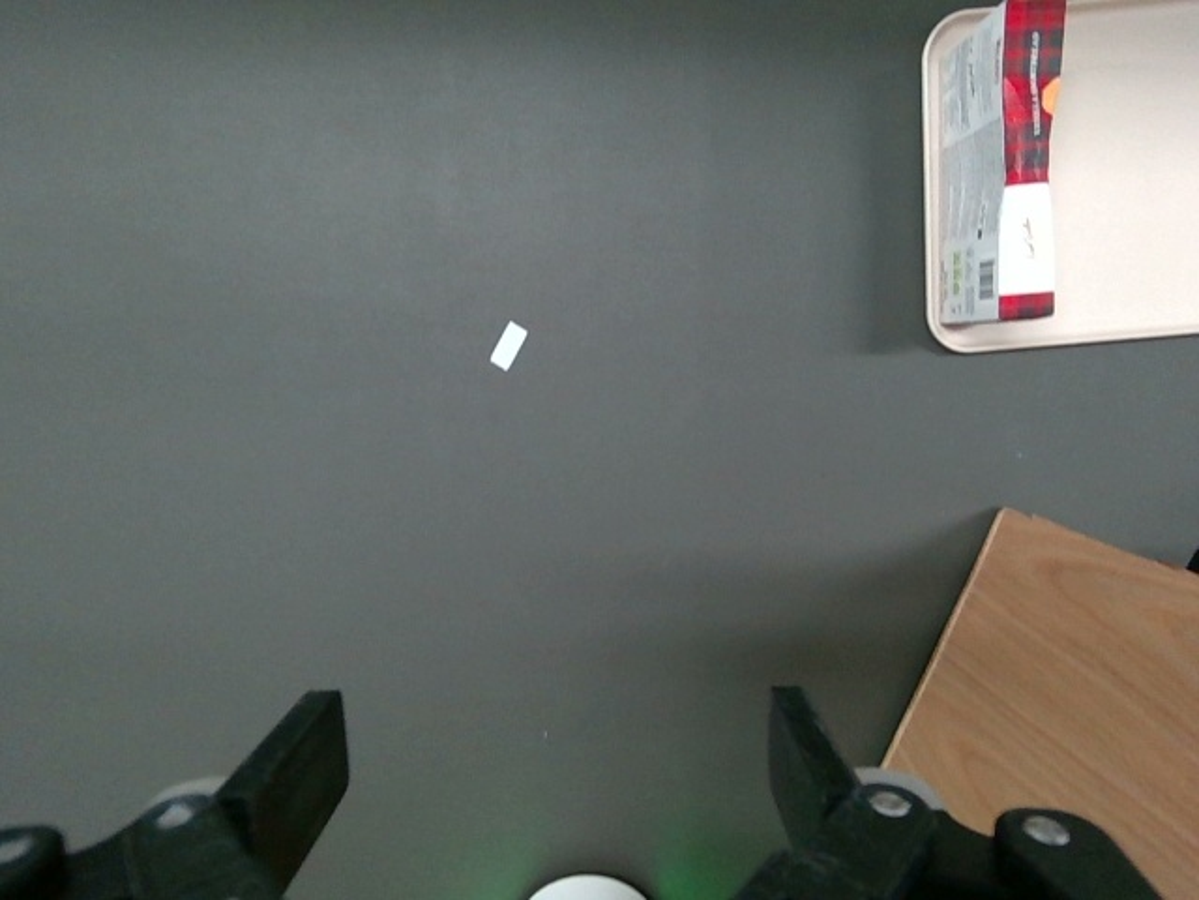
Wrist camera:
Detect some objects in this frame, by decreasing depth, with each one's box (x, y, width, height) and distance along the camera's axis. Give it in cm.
small white rectangle: [491, 321, 37, 50]; 61.4 cm
beige tray: [924, 0, 275, 352]; 58.7 cm
red plaid box: [939, 0, 127, 324]; 49.2 cm

